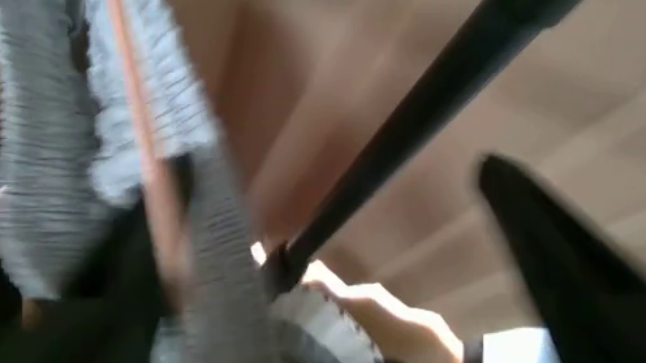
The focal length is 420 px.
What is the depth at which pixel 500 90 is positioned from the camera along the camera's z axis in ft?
1.604

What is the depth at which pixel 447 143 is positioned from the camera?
0.594 m

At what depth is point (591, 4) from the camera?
1.237 ft

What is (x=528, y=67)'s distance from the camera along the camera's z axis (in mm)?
450
